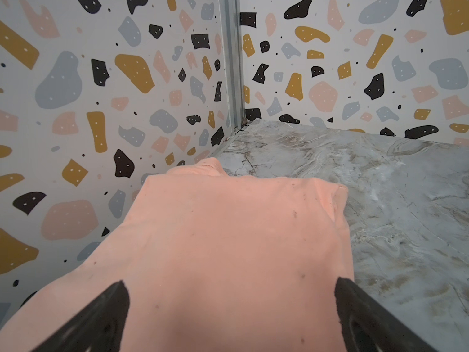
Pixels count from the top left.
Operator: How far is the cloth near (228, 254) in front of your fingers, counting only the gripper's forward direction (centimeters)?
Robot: 5.5
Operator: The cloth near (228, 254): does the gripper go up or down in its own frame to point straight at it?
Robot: down
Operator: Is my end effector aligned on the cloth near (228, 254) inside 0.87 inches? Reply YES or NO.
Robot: NO
